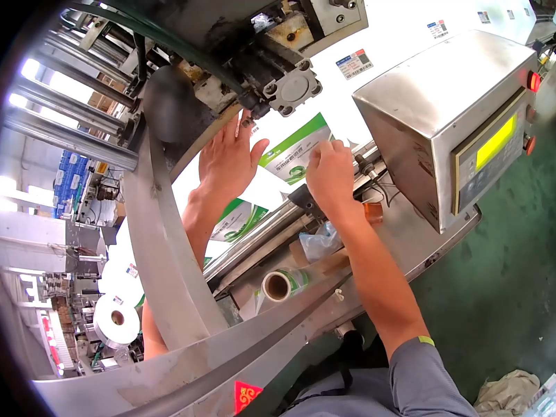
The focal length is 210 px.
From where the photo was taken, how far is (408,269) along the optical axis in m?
0.64

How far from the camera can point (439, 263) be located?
0.97 metres

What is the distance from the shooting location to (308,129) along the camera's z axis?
379mm

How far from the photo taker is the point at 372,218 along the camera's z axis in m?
0.63

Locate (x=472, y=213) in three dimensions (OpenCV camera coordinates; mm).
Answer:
(665, 8, 510)

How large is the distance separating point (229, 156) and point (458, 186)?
0.33m

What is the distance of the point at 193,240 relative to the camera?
29.9 centimetres

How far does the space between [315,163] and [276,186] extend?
293 mm

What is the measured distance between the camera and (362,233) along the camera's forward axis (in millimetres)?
317

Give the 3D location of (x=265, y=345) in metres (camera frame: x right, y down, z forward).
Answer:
(-0.011, 0.085, 0.116)

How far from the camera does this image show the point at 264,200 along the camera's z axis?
1.832ft

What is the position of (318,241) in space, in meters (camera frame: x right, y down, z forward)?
(0.124, 0.102, 0.646)

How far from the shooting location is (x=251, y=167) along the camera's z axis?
0.35 metres

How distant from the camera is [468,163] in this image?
14.0cm
